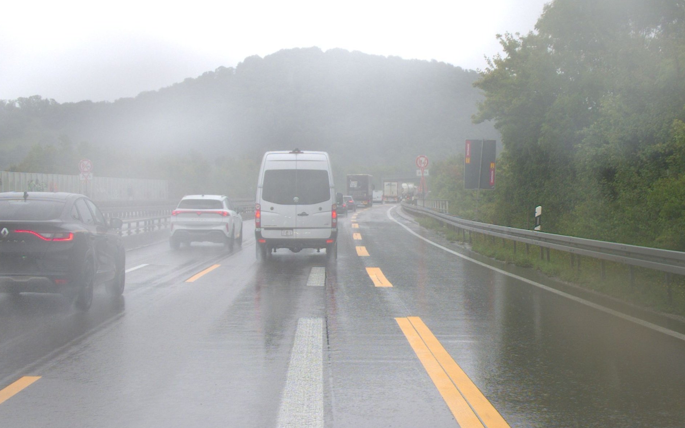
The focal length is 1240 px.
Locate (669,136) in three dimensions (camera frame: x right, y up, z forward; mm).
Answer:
(8380, 1959, 31724)

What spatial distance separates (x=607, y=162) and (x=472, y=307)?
2999 cm

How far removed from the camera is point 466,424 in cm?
818

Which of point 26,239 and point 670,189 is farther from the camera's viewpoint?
point 670,189

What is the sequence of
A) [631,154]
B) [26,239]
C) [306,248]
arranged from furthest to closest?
1. [631,154]
2. [306,248]
3. [26,239]

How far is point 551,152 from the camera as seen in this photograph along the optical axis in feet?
160

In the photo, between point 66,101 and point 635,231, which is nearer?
point 635,231

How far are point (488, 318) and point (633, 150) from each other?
3432cm

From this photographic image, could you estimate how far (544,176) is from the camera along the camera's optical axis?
53.3m

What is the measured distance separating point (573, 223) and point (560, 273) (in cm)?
1520

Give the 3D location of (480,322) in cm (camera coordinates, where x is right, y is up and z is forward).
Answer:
(765, -596, 6853)

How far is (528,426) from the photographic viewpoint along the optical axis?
7979mm

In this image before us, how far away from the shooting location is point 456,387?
9.77 meters

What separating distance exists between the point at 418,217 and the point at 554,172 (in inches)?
752

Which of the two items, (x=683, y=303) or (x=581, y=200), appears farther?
(x=581, y=200)

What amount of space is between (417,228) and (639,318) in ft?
175

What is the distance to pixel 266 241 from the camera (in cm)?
2852

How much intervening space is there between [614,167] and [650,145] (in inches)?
157

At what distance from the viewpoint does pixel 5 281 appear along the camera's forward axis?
47.8 feet

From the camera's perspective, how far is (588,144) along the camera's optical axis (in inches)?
1759

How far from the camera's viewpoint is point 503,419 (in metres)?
8.41

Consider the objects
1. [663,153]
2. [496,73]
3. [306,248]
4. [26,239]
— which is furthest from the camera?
[496,73]

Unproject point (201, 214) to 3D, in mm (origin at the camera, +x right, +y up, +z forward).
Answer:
(-3924, -6, 34467)
